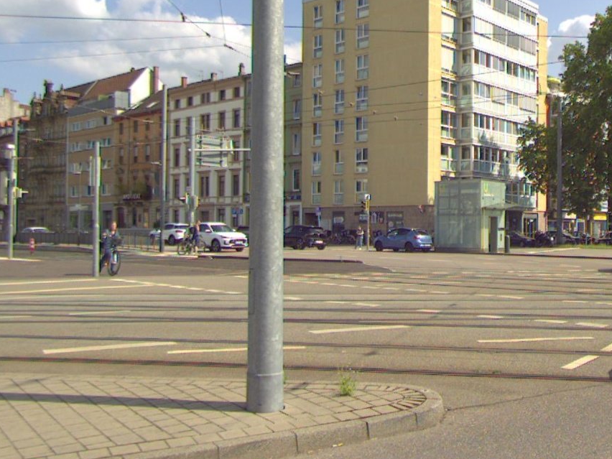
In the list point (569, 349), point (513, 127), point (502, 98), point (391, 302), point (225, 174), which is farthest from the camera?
point (225, 174)

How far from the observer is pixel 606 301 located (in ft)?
40.4

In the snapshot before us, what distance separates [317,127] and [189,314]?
189ft

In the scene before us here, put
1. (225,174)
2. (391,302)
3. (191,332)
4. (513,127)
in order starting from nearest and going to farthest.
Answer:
1. (191,332)
2. (391,302)
3. (513,127)
4. (225,174)

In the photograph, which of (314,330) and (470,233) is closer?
(314,330)

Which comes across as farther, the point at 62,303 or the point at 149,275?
the point at 149,275

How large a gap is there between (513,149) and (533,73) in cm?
1781

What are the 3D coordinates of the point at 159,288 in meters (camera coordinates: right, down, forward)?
(-3.03, 1.18, 15.49)

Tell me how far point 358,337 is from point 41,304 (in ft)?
20.8

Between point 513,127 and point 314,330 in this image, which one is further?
point 513,127

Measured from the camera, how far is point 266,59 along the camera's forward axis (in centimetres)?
500

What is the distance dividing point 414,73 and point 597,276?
140 ft

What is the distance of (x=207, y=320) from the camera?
10.2 meters

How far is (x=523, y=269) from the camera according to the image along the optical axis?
2174cm

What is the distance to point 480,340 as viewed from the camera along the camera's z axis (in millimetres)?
8267

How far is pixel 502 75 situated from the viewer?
6370 cm

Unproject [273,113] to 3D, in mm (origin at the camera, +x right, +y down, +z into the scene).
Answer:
(-218, -795, 5099)

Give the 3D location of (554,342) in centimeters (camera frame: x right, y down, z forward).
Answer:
(289, 127, 796)

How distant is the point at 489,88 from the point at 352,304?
54.1m

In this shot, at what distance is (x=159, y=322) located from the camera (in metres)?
10.1

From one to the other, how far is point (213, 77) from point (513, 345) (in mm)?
74807

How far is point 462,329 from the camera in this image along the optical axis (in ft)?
29.8

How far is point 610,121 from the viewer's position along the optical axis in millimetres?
52386
